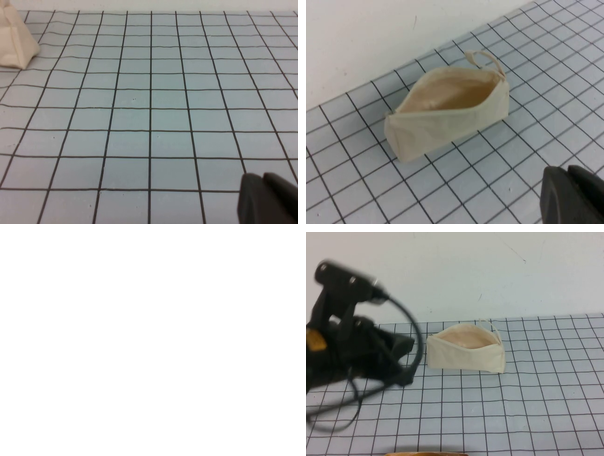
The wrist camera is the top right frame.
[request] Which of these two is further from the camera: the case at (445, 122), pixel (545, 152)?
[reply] pixel (545, 152)
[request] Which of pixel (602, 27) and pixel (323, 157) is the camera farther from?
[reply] pixel (602, 27)
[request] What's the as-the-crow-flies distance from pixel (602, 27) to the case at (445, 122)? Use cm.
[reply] approx. 48.8 cm
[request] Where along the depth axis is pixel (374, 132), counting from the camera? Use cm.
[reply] approx. 47.3 cm
